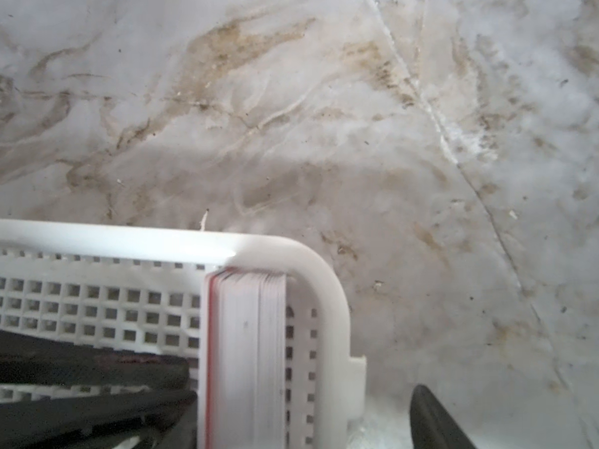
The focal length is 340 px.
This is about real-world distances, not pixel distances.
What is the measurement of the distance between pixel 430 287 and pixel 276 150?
7.7cm

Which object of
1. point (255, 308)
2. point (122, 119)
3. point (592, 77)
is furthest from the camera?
point (122, 119)

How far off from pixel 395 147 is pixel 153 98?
0.11m

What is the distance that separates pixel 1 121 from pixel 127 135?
6.9 cm

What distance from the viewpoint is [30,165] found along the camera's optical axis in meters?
0.16

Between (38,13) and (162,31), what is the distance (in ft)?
0.22

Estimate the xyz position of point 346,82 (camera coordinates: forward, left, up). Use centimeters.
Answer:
(13.1, -1.9, 5.3)

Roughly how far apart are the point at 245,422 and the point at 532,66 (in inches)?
5.59

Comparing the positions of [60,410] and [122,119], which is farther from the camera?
[122,119]

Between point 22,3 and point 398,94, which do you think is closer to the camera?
point 398,94

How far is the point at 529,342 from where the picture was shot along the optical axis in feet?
0.37

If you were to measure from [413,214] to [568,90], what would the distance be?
0.222ft

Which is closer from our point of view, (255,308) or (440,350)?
(255,308)

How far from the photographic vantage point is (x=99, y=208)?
0.503 feet

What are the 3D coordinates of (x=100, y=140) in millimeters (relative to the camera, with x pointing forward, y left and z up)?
(154, 89, 35)

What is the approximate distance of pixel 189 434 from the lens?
0.08 m

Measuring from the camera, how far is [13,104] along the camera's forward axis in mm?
166

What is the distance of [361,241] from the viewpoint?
0.13 metres

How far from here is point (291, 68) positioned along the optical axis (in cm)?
13.6

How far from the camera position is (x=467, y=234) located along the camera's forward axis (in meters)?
0.12

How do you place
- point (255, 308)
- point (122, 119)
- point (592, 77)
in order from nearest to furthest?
point (255, 308), point (592, 77), point (122, 119)

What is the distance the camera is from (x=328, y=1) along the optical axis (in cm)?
13.3

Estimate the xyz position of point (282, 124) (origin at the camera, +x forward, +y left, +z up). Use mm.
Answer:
(136, 7, 38)
